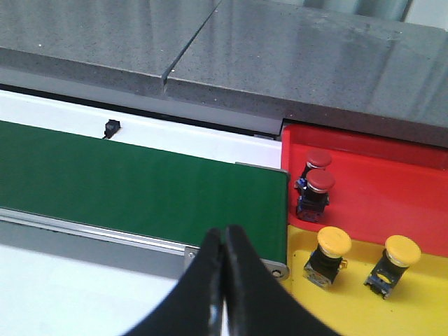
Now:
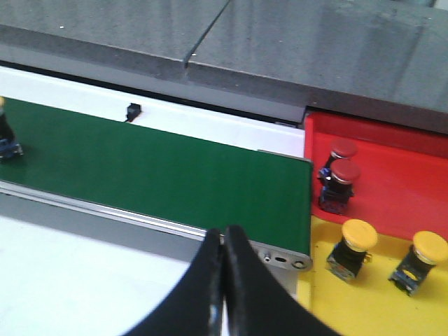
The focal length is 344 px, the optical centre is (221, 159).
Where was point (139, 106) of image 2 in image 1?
[118, 122]
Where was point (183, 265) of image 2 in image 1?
[162, 281]
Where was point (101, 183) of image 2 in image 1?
[79, 199]
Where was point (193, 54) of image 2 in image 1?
[172, 70]
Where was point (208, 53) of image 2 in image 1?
[187, 69]
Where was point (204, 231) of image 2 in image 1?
[185, 245]
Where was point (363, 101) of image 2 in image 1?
[337, 112]
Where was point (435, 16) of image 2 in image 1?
[406, 30]
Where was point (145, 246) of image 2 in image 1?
[125, 262]
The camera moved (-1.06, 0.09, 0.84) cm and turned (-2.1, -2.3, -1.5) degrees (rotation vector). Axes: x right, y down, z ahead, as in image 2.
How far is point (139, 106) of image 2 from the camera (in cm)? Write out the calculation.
Same point in image 1: (118, 122)
Lens distortion: small
With the camera's turn undone = (118, 122) rotated by (2.1, 2.3, 1.5) degrees = (134, 107)
Disparity in x = 134 - 139 = -5 px, too small to triangulate
Estimated depth ~ 62.8 cm
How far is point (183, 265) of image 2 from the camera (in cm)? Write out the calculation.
Same point in image 1: (162, 281)
Lens distortion: small
With the camera's turn undone = (162, 281) rotated by (2.1, 2.3, 1.5) degrees = (174, 265)
Disparity in x = 174 - 183 = -9 px, too small to triangulate
Estimated depth ~ 41.4 cm
